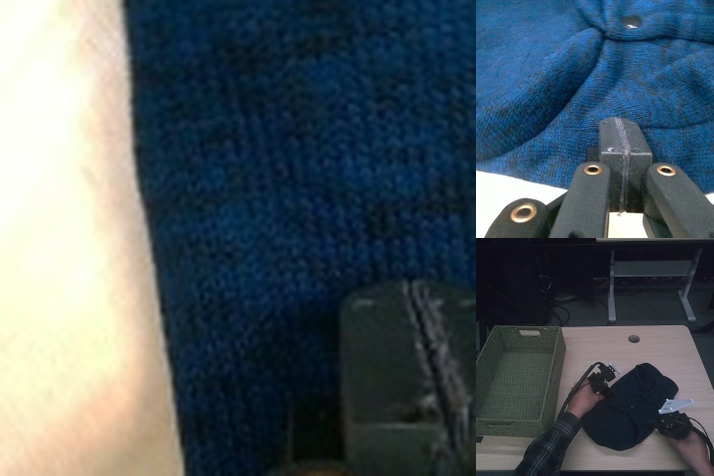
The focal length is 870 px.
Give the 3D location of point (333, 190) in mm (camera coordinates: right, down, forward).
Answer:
(11, -5, 95)

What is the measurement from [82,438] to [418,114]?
0.057m

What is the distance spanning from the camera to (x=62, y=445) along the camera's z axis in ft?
0.362

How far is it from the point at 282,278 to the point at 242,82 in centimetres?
2.2

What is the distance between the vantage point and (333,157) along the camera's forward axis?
0.096 metres

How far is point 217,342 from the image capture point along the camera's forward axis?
0.092m

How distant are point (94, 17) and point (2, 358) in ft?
0.147

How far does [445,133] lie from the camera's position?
0.314 ft

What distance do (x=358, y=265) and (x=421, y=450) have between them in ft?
0.084

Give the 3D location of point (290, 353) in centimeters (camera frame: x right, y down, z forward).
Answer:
(0.6, 1.2, 9.2)

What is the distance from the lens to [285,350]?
9.2 centimetres

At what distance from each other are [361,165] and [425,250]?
0.038 ft

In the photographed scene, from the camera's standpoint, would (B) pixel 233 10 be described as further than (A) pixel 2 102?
No

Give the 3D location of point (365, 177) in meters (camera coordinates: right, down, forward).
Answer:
(0.014, -0.006, 0.095)

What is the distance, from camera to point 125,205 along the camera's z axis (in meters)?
0.109

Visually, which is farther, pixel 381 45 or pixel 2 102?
pixel 2 102

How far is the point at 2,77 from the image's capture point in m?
0.120

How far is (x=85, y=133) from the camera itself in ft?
0.387

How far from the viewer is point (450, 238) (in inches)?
3.72
